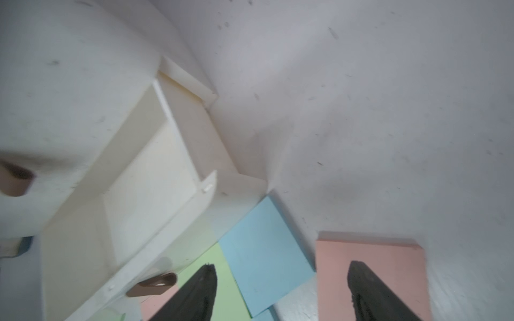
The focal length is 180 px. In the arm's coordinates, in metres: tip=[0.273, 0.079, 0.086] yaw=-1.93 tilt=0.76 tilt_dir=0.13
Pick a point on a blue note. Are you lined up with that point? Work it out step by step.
Blue note: at (264, 250)
Going straight down, the gripper lands at: (304, 243)
Offset right in the image ≈ -0.035 m
Offset up in the image ≈ -0.008 m
Image right, in the arm's axes = (cos(yaw), sin(yaw)) = (cos(-1.93), sin(-1.93)) = (-0.352, -0.936)
Image up, in the arm's axes = (-sin(yaw), cos(yaw)) = (0.936, -0.352)
Move = offset right * image right + offset up * image up = -0.035 * (-0.352, -0.936) + (-0.008) * (0.936, -0.352) = (0.005, 0.036) m
Target = tip + move = (0.273, 0.079) + (0.005, 0.036) = (0.278, 0.115) m
Distance to move = sqrt(0.005^2 + 0.036^2) = 0.036 m
Lined up (within 0.02 m)? 0.036 >= 0.02, so no
